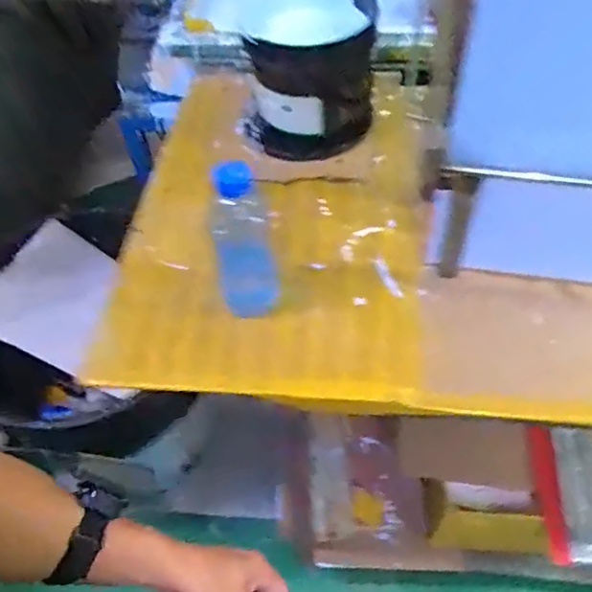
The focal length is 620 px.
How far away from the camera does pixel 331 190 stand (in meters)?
0.95

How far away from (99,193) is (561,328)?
189.4cm

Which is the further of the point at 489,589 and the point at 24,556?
the point at 489,589

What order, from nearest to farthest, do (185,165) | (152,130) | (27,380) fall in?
(27,380)
(185,165)
(152,130)

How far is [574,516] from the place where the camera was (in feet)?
3.55

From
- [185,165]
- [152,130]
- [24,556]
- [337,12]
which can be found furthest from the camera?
[152,130]

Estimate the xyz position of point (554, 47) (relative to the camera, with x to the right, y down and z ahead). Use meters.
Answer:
(0.227, -0.219, 0.546)

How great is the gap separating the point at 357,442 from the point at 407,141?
678mm

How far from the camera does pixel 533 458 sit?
1.11 meters

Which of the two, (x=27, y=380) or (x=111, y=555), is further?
(x=27, y=380)

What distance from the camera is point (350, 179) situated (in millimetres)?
968

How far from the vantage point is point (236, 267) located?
0.79 meters

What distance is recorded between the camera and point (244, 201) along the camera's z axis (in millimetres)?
688

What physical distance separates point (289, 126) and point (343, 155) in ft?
0.34

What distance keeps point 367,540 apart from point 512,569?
30.1 centimetres

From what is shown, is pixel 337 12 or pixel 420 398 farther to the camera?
pixel 337 12

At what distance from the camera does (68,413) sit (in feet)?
4.28

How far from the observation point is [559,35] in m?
0.54

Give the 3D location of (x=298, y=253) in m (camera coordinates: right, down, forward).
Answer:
(0.004, -0.063, 0.919)

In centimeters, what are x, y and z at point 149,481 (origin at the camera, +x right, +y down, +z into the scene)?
(-33.2, 42.1, 141.2)

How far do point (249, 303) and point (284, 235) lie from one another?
0.18 metres

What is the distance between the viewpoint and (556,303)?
0.80 meters

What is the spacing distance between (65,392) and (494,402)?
3.030 feet
